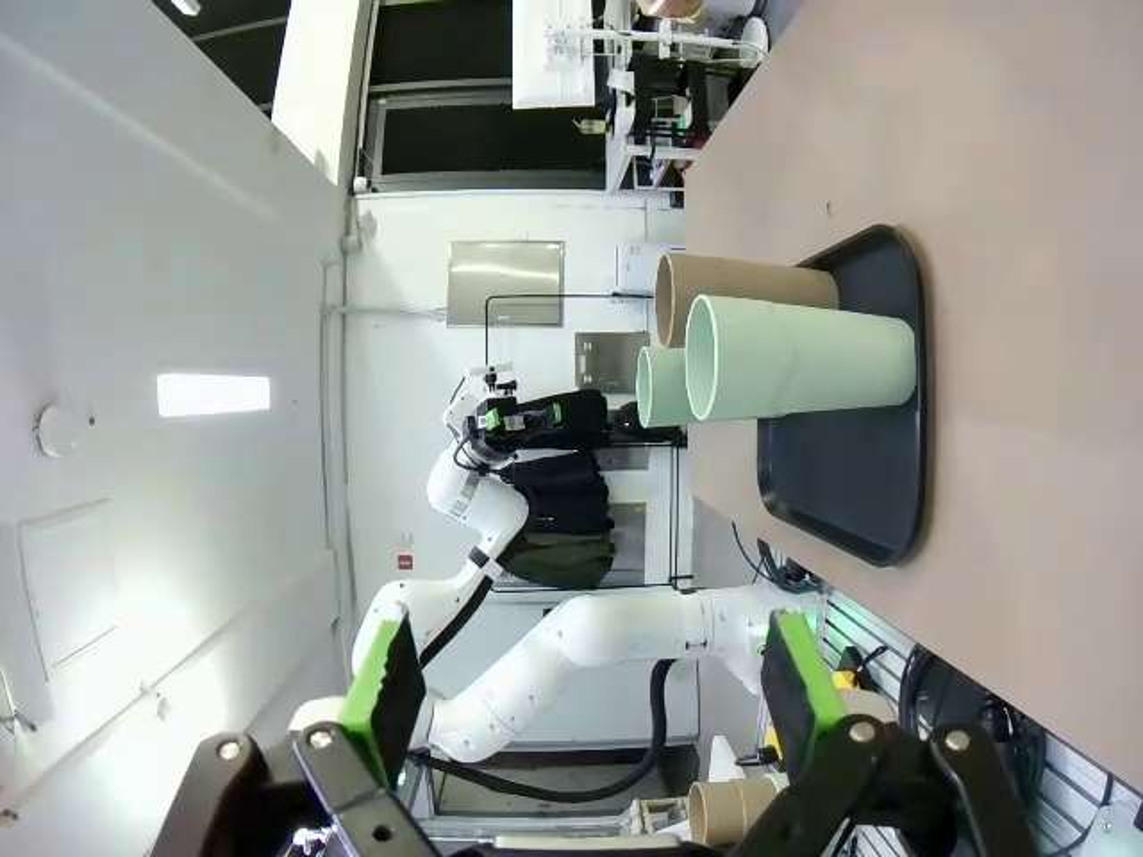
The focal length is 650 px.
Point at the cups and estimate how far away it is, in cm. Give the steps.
Position in the image: (804, 366)
Edges: (797, 306), (802, 412)
Apparent size = sqrt((802 - 797)^2 + (412 - 306)^2) = 106 px
Actual size: about 7.2 cm
Depth = focal length * actual size / apparent size = 650 * 7.2 / 106 = 44.2 cm
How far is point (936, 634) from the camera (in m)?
0.39
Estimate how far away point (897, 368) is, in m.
0.41
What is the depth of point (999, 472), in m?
0.33
